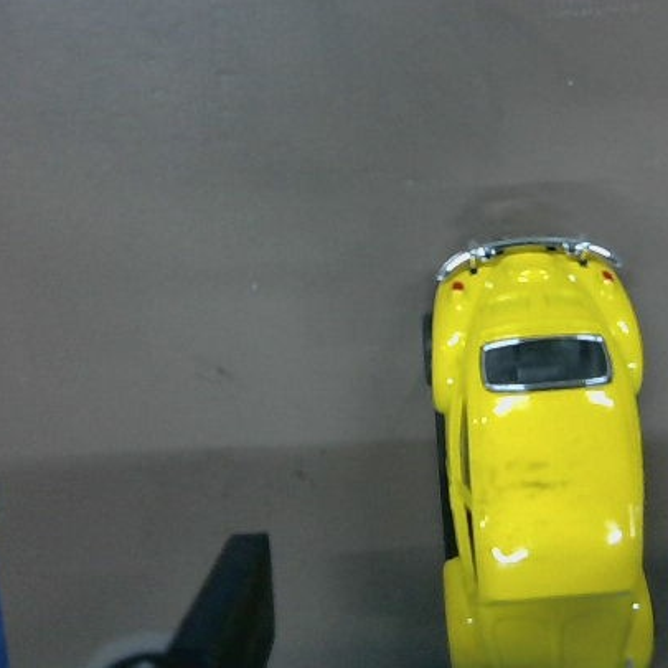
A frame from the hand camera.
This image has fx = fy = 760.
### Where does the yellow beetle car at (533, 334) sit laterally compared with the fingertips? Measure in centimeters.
right: 0.8

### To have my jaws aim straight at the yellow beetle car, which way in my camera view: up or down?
up

